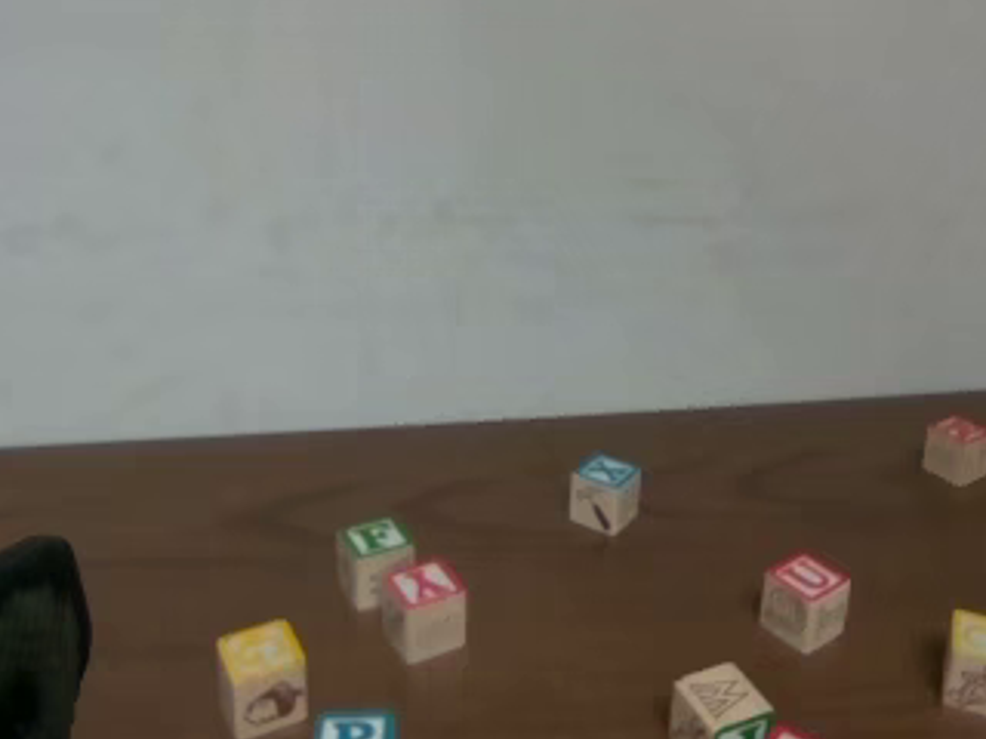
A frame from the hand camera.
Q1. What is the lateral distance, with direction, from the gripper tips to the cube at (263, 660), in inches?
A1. left by 5 inches

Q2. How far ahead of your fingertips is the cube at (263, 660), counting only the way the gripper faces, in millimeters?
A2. about 221 millimeters

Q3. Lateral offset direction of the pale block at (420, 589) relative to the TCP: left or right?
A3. left

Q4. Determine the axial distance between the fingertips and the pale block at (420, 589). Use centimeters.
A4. about 27 centimeters

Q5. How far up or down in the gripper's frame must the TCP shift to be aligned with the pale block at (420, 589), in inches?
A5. down by 11 inches

